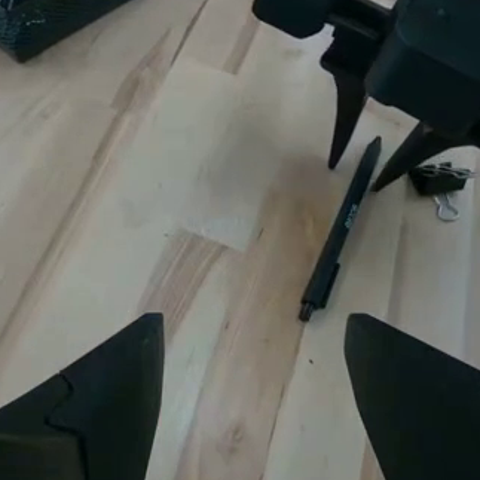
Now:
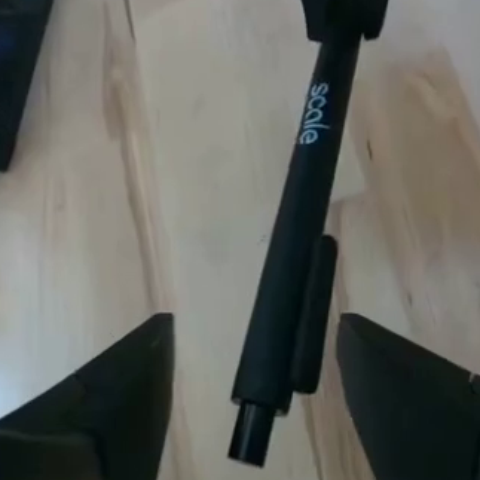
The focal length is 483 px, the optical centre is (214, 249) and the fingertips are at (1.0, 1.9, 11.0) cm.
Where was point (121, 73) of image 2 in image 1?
[149, 74]
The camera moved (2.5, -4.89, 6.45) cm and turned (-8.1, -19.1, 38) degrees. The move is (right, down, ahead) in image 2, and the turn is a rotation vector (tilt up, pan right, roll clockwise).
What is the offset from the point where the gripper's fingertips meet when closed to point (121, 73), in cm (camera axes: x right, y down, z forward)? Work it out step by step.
Match in image 1: (149, 74)
Lens distortion: small
With the camera's turn undone = (149, 74) rotated by (8.1, 19.1, -38) degrees = (181, 32)
Shift in x = 181 − 121 = 60 px
Pixels from centre = 181 − 214 = -33 px
Depth = (focal length × move right − pixels from centre × move ahead) ÷ shift = (483 × 2.5 − (-33) × 6.45) ÷ 60 = (1207.5 − (-212.85)) ÷ 60 = 1420.35 ÷ 60 = 23.7 cm
Right of the camera = (x − centre x) × depth ÷ focal length = (121 − 214) × 23.7 ÷ 483 = -4.6 cm
Down from the camera = (y − centre y) × depth ÷ focal length = (73 − 249) × 23.7 ÷ 483 = -8.6 cm
From the fingertips = (right, down, depth) − fingertips = (-4.6, -8.6, 23.7) − (1.0, 1.9, 11.0) = (-5.6, -10.5, 12.7) cm
Between the fingers? no
